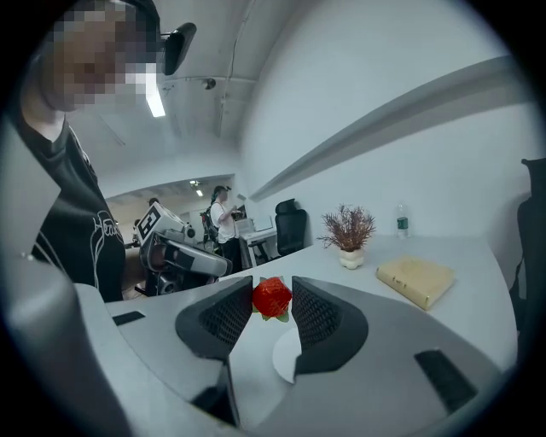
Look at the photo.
The surface at (323, 201) sits 114.3 centimeters from the camera.
The distance of the surface at (186, 177) from the surface at (246, 127) is about 161.7 centimeters.
Between the surface at (375, 289) and the surface at (194, 138), the one that lies farther from the camera is the surface at (194, 138).
Measured from the camera, the surface at (246, 127) is 213.5 centimeters away.
The scene depth at the surface at (331, 115) is 70.5 centimeters.
Of the surface at (186, 177) and the surface at (335, 159), the lower depth value goes to the surface at (335, 159).
